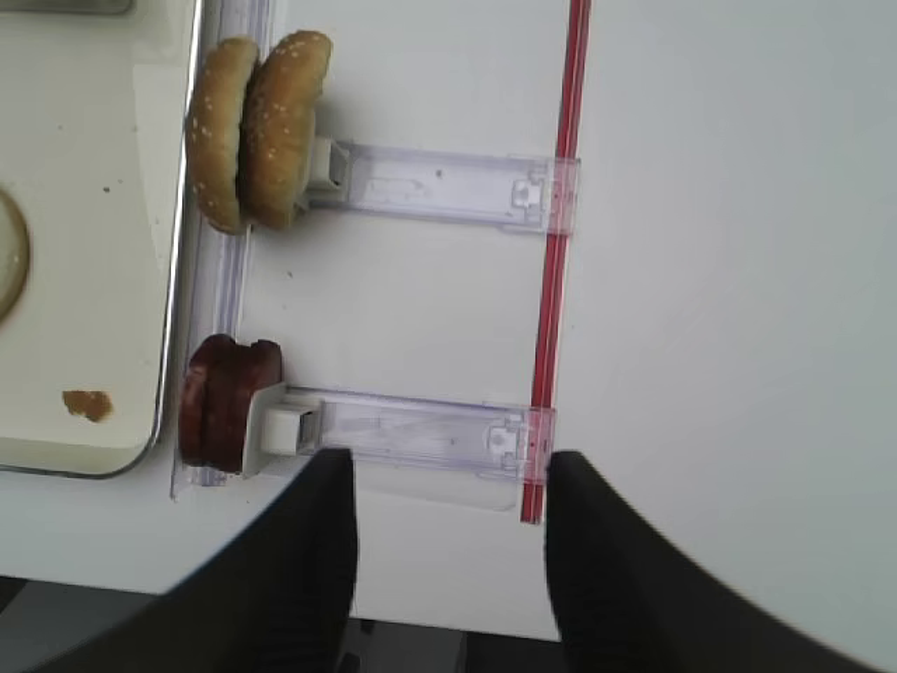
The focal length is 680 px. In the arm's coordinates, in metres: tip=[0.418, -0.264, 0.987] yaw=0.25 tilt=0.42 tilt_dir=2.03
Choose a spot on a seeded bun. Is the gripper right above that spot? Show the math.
Seeded bun: at (219, 91)
Where the gripper would land: (488, 393)
Offset right in the image ≈ -0.098 m
Offset up in the image ≈ 0.121 m
Image right, in the arm's axes = (cos(yaw), sin(yaw)) = (cos(0.25), sin(0.25)) = (0.969, 0.247)
Image up, in the arm's axes = (-sin(yaw), cos(yaw)) = (-0.247, 0.969)
Move = offset right · image right + offset up · image up = -0.098 · (0.969, 0.247) + 0.121 · (-0.247, 0.969) = (-0.125, 0.093) m
Goal = tip + move = (0.418, -0.264) + (-0.125, 0.093) = (0.293, -0.171) m
Distance to move = √((-0.125)² + 0.093²) = 0.156 m
Lined up (within 0.02 m)? 0.156 ≥ 0.02, so no
